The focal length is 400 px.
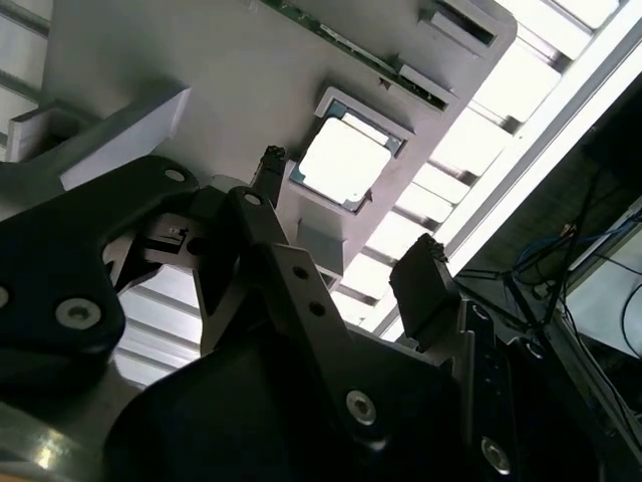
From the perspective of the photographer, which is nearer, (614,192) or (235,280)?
(235,280)

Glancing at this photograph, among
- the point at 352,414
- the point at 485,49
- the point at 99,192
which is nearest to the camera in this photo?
the point at 352,414

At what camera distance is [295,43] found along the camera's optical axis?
0.689ft

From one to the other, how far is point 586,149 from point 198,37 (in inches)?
46.37

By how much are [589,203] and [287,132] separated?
1.181m

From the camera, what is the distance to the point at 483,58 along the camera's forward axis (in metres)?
0.210

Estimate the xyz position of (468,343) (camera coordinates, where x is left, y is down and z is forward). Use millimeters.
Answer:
(-36, 25, 95)

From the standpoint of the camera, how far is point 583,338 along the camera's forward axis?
1.350m

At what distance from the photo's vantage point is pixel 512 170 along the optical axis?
9.91 inches

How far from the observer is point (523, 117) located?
0.234m

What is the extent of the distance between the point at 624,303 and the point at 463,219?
128.3 centimetres

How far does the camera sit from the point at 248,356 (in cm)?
7.1

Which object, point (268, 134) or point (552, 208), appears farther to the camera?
point (552, 208)

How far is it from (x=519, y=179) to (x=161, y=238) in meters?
0.233

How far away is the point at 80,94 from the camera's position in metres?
0.229

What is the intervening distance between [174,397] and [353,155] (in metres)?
0.187

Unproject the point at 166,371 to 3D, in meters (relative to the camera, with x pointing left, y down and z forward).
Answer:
(0.142, 0.122, 0.367)

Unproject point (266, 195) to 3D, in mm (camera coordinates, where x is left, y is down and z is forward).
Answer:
(16, -14, 124)

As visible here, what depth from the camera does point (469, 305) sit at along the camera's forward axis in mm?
117

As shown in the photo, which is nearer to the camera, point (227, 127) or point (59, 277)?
point (59, 277)

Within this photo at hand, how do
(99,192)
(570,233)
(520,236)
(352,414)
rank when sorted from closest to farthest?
(352,414), (99,192), (570,233), (520,236)

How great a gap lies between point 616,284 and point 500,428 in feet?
4.575

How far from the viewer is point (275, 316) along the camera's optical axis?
0.267 feet
